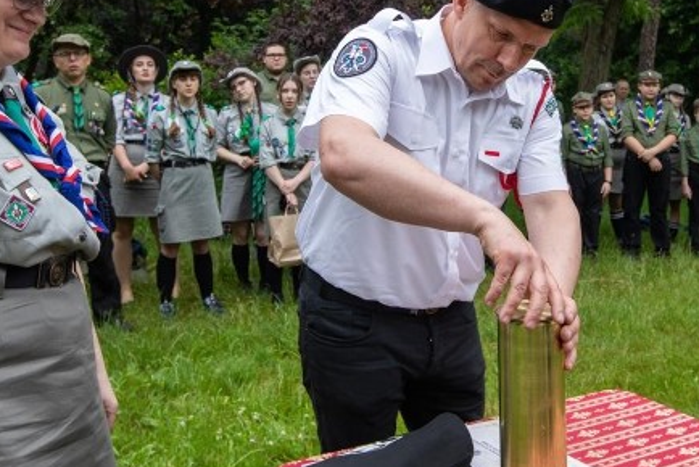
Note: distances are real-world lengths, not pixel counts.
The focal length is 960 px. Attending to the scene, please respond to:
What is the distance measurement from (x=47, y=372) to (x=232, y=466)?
2525 millimetres

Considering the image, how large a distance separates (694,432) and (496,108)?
916 mm

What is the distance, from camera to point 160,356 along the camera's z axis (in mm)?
6219

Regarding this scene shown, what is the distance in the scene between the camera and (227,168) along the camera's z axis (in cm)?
856

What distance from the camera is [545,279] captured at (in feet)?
5.47

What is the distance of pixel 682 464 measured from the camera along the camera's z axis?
2084 millimetres

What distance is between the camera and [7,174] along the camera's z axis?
6.57 ft

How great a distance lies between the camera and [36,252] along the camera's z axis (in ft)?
6.68

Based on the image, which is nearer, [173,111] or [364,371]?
[364,371]

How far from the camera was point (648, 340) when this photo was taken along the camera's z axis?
633 centimetres

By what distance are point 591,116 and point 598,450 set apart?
862cm

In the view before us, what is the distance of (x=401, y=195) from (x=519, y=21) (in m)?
0.48

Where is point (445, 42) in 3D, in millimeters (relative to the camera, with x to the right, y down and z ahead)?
(226, -451, 2221)

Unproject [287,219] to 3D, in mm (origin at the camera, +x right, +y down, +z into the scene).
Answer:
(-467, -112, 7409)

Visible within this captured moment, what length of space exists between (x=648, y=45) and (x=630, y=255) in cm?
1082

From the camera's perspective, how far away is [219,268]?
31.4 ft

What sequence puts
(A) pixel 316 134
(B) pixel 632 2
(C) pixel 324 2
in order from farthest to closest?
(C) pixel 324 2 → (B) pixel 632 2 → (A) pixel 316 134

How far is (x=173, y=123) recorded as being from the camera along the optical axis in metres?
7.93

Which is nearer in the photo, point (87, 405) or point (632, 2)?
point (87, 405)

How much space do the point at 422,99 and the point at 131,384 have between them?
13.0 ft

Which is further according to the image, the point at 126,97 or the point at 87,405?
the point at 126,97

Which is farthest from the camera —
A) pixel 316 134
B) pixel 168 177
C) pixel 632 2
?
pixel 632 2

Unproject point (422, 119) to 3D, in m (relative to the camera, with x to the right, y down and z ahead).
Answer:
(0.17, -0.27, 2.24)
